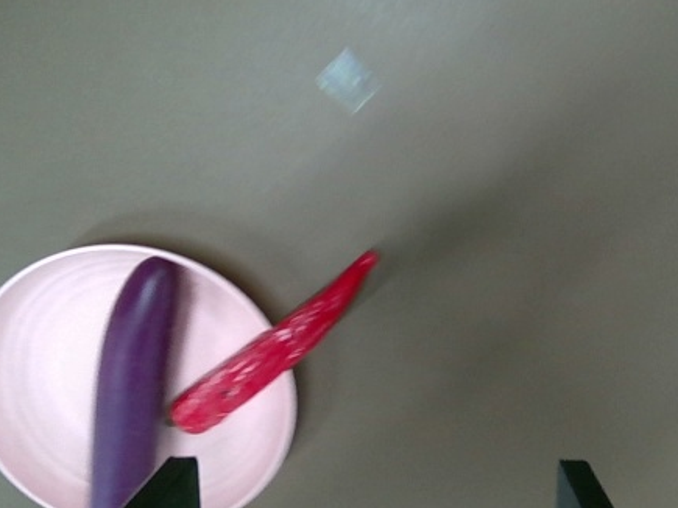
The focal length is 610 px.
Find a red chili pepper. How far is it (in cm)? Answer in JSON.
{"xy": [225, 388], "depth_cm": 36.0}
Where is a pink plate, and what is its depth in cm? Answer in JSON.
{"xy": [31, 354], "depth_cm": 38.2}
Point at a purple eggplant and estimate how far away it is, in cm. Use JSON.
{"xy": [142, 318], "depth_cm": 34.6}
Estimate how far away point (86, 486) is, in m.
0.399
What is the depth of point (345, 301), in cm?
36.0
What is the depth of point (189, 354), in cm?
38.6
